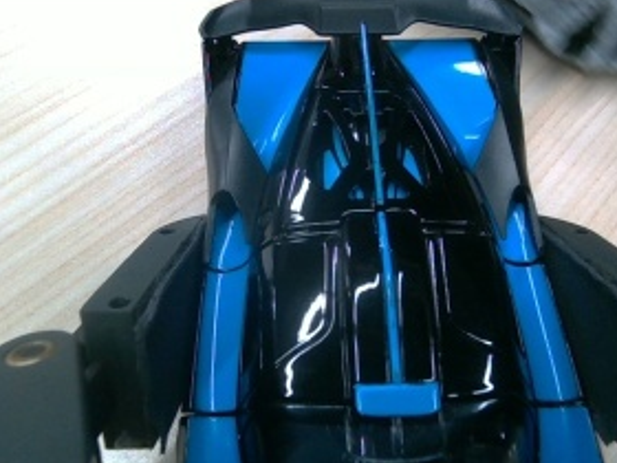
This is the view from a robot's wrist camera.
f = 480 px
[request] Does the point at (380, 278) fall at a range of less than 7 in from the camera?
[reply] Yep
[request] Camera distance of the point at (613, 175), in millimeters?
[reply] 123 mm, roughly.
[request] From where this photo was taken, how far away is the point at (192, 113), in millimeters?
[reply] Somewhere near 133 mm.
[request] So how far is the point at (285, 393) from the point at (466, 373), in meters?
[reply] Around 0.026 m.
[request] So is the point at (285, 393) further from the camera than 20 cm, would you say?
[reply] Nope
